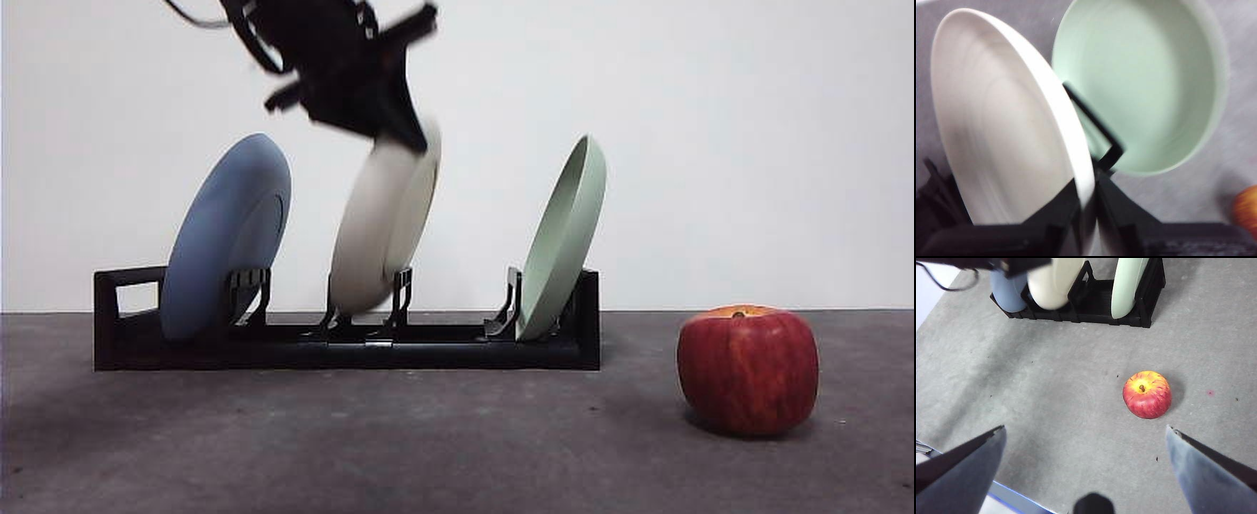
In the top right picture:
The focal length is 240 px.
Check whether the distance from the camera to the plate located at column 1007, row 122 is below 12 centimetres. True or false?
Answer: false
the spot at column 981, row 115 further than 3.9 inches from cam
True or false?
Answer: true
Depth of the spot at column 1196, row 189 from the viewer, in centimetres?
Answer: 34.5 centimetres
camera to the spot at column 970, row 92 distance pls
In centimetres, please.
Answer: 19.7 centimetres
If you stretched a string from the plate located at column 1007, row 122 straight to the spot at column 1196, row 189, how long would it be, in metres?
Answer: 0.283 metres
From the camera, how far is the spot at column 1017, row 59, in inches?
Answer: 5.9 inches
